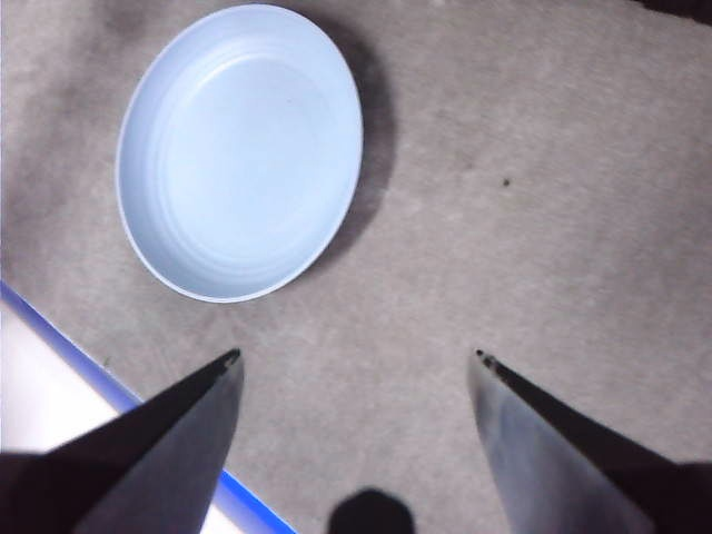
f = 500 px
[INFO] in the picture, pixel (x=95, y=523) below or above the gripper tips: below
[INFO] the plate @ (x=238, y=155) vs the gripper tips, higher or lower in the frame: higher
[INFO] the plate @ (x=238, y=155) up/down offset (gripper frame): up: 16 mm
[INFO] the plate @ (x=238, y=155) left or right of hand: left
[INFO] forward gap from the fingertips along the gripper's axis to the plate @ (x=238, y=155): 251 mm
